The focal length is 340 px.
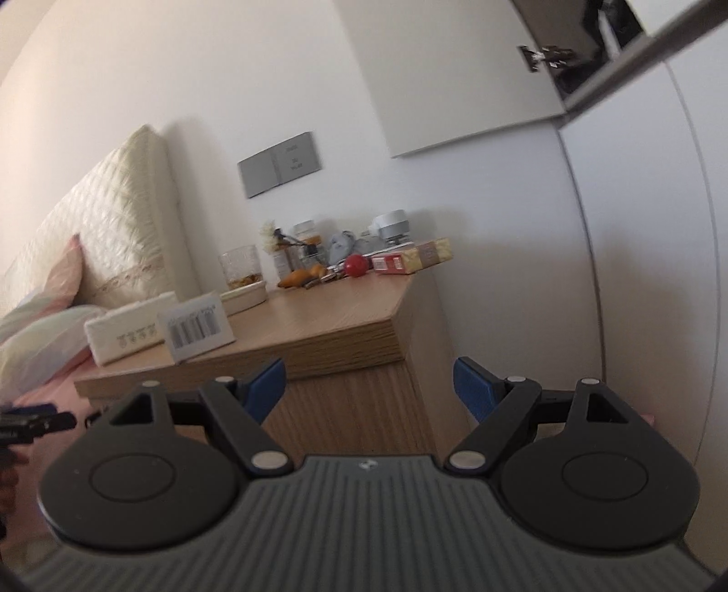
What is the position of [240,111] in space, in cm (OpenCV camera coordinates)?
(-28.6, -37.5, 64.2)

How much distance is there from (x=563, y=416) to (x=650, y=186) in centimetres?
40.7

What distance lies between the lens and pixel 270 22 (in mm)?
587

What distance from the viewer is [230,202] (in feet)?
2.24

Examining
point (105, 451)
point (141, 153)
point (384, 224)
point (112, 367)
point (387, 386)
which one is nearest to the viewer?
point (105, 451)

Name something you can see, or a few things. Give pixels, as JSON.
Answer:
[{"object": "glass", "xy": [239, 271]}]

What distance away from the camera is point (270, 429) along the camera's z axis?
8.52 inches

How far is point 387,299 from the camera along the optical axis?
0.22 metres

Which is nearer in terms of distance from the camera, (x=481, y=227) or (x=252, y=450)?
(x=252, y=450)

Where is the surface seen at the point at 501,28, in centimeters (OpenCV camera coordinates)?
(25.7, -49.2, 48.5)

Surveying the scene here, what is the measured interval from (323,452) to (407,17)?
71.8 cm

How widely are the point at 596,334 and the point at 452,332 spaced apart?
12.59 inches

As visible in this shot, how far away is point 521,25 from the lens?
0.47 meters

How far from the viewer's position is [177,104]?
664 millimetres

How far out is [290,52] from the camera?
59.6 cm

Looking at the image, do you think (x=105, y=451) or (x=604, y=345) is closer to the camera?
(x=105, y=451)

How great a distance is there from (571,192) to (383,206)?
371mm

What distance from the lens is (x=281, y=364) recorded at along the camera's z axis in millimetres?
126
